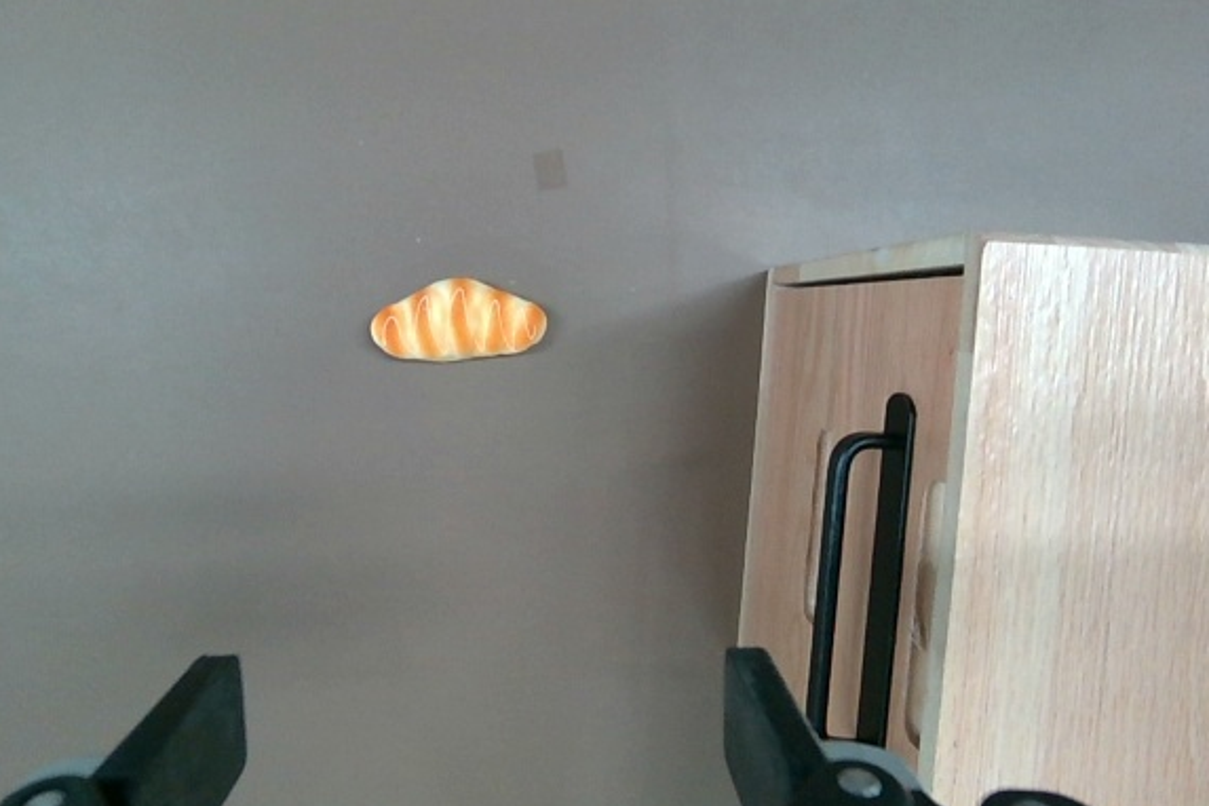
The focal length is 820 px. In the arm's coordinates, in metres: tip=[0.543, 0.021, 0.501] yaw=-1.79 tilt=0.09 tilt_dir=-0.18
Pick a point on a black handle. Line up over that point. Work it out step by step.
Black handle: pixel (897, 442)
Where the gripper would land: (524, 379)
Offset right in the image ≈ 0.187 m
Offset up in the image ≈ -0.007 m
Image right, in the arm's axes = (cos(yaw), sin(yaw)) = (cos(-1.79), sin(-1.79)) = (-0.217, -0.976)
Image up, in the arm's axes = (-sin(yaw), cos(yaw)) = (0.976, -0.217)
Move = offset right × image right + offset up × image up = 0.187 × (-0.217, -0.976) + (-0.007) × (0.976, -0.217) = (-0.047, -0.181) m
Target = tip + move = (0.543, 0.021) + (-0.047, -0.181) = (0.496, -0.160) m
Length of the move = √((-0.047)² + (-0.181)²) = 0.187 m
Lined up before the move (within 0.02 m)? 0.187 ≥ 0.02, so no
